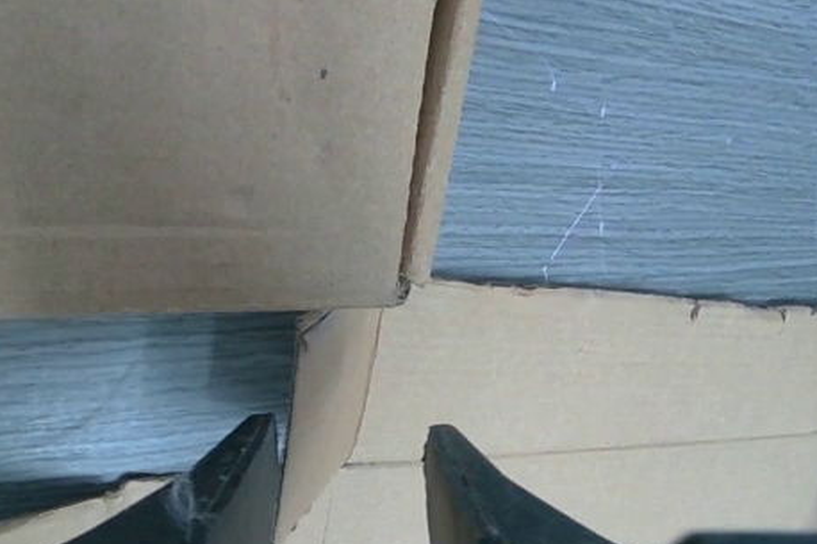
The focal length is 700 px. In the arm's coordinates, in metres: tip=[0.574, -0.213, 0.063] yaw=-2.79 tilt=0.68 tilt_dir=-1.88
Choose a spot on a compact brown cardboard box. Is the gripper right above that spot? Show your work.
Compact brown cardboard box: pixel (65, 113)
Where the gripper would land: (283, 365)
Offset right in the picture ≈ -0.050 m
Offset up in the picture ≈ 0.065 m
Picture right, in the arm's axes = (cos(yaw), sin(yaw)) = (cos(-2.79), sin(-2.79)) = (-0.939, -0.344)
Picture up, in the arm's axes = (-sin(yaw), cos(yaw)) = (0.344, -0.939)
Move = offset right × picture right + offset up × picture up = -0.050 × (-0.939, -0.344) + 0.065 × (0.344, -0.939) = (0.069, -0.044) m
New position = tip + move = (0.574, -0.213) + (0.069, -0.044) = (0.643, -0.257) m
Length of the move = √(0.069² + (-0.044)²) = 0.082 m
Lined up (within 0.02 m)? 0.082 ≥ 0.02, so no
